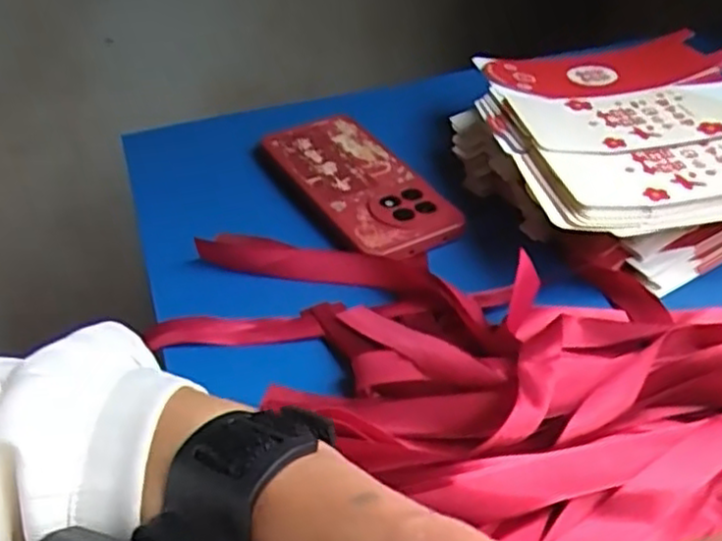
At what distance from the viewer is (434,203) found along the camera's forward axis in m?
0.462

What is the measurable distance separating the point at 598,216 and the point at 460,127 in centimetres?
16.8

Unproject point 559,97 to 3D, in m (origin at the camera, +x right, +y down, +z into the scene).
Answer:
(0.139, -0.121, 0.504)

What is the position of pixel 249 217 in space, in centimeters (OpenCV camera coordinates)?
(-8.8, -4.2, 58.0)

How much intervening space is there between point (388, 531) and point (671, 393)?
195mm

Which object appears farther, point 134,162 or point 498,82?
point 134,162

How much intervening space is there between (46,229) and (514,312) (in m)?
0.642

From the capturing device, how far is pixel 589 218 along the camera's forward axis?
388 mm

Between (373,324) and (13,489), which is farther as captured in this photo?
(373,324)

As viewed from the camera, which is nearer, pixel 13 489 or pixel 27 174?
pixel 13 489

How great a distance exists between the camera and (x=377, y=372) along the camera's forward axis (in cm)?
34.5

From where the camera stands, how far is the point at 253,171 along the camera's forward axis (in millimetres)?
552

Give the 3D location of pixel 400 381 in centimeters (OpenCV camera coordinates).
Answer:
(1.9, 5.2, 34.1)

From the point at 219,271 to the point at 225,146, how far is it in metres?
0.145

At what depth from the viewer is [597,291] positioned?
417 millimetres

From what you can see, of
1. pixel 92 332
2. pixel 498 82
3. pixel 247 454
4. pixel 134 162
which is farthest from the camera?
pixel 134 162

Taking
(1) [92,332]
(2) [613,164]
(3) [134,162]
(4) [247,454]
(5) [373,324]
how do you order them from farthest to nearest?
(3) [134,162] > (2) [613,164] > (5) [373,324] > (1) [92,332] > (4) [247,454]

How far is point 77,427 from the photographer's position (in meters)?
0.240

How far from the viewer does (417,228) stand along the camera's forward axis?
0.447 meters

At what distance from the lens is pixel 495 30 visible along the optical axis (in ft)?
4.094

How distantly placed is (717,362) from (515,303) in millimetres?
99

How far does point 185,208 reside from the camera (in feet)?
1.933

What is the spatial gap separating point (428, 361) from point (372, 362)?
2.8 cm
